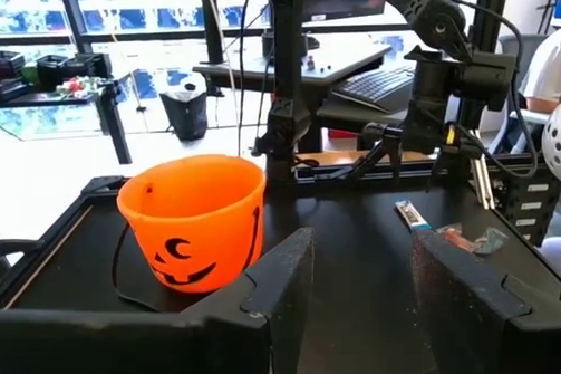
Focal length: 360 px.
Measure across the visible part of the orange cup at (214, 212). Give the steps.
Physical span: about 15.7 cm
Endpoints: (142, 249), (263, 188)
Span in the image = sqrt((263 - 142)^2 + (249 - 188)^2) = 136 px
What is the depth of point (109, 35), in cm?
312.3
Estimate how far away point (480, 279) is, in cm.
7.1
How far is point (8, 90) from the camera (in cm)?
166.3
